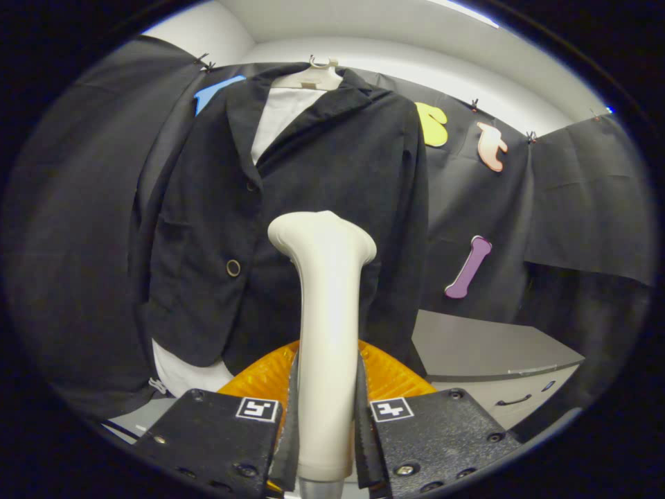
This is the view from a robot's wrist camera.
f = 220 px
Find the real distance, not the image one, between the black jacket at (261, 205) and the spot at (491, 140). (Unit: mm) 1006 millimeters
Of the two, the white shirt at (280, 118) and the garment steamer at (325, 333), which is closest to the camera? the garment steamer
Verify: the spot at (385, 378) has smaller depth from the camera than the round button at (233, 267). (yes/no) yes
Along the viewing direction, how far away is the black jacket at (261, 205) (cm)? 27.2 centimeters
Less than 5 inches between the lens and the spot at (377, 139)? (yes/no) no
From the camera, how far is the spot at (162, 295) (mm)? 260 millimeters
